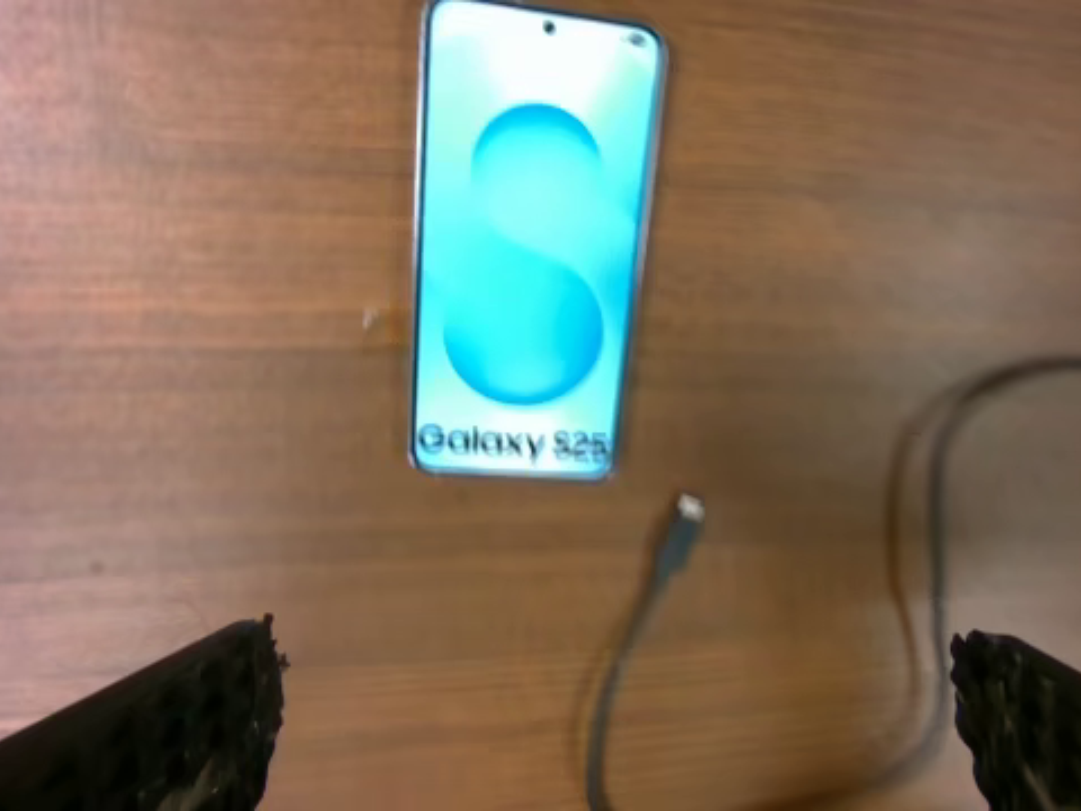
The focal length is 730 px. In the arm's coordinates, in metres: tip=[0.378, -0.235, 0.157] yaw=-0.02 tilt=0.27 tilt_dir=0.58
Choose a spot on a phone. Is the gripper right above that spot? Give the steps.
Phone: at (539, 113)
Spot straight below the gripper: (524, 368)
Gap right in the image ≈ 0.007 m
Gap up in the image ≈ 0.079 m
Image right, in the arm's axes = (cos(yaw), sin(yaw)) = (cos(-0.02), sin(-0.02)) = (1.000, -0.020)
Image up, in the arm's axes = (-sin(yaw), cos(yaw)) = (0.020, 1.000)
Move = gap right × image right + gap up × image up = 0.007 × (1.000, -0.020) + 0.079 × (0.020, 1.000) = (0.009, 0.079) m
Target = tip + move = (0.378, -0.235) + (0.009, 0.079) = (0.387, -0.156) m
Distance to move = √(0.009² + 0.079²) = 0.080 m
Lined up (within 0.02 m)? 0.080 ≥ 0.02, so no
